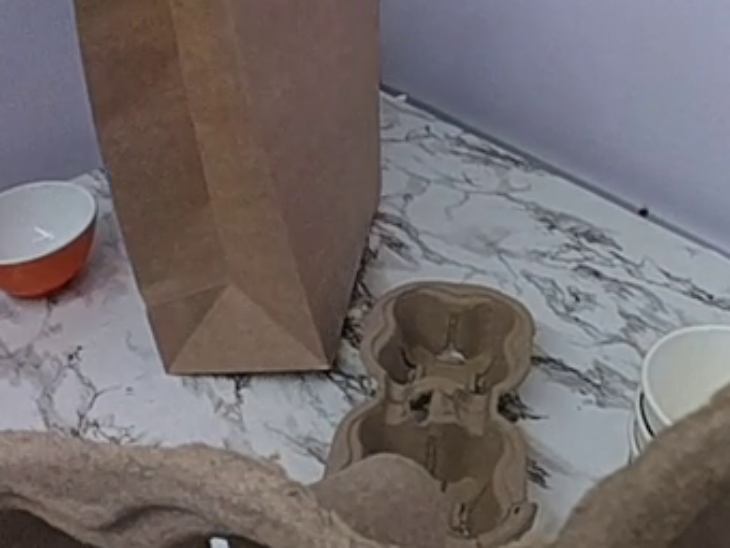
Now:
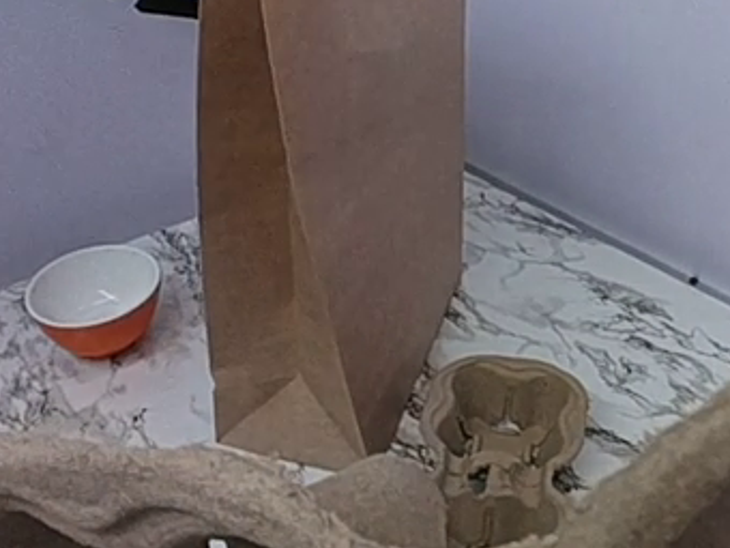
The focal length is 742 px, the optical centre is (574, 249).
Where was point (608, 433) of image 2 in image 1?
[556, 361]
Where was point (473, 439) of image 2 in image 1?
[416, 368]
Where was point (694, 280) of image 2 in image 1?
[644, 211]
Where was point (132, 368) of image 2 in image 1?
[68, 306]
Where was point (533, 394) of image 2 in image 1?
[478, 321]
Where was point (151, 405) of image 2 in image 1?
[87, 342]
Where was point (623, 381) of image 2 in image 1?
[571, 310]
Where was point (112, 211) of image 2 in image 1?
[51, 152]
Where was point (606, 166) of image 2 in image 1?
[554, 97]
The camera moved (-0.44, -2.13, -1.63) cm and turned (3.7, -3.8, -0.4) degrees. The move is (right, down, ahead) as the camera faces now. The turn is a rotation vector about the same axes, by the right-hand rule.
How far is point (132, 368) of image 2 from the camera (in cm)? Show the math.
Match in image 1: (68, 306)
Lens distortion: too large to triangulate
Estimated depth ≈ 50.4 cm
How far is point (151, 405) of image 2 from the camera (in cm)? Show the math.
Match in image 1: (87, 342)
Lens distortion: too large to triangulate
Estimated depth ≈ 47.5 cm
